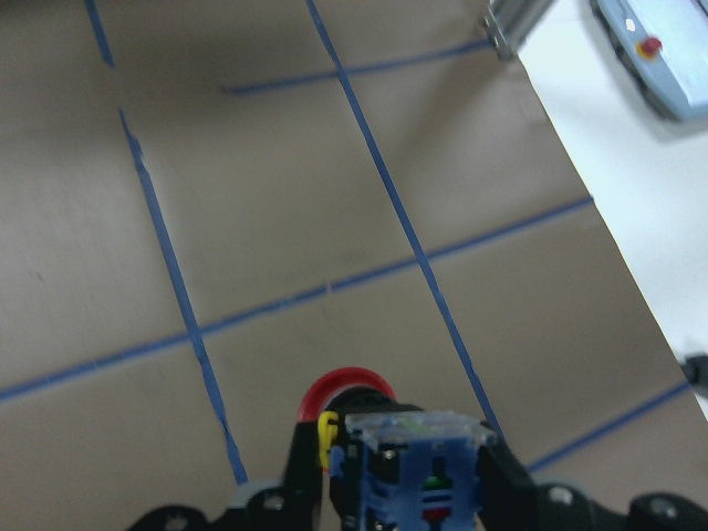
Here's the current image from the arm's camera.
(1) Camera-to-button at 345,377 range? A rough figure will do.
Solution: 0.21 metres.
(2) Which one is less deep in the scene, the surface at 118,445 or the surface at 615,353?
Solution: The surface at 118,445.
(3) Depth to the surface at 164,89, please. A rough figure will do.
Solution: 0.54 metres.
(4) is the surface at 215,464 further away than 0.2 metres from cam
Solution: Yes.
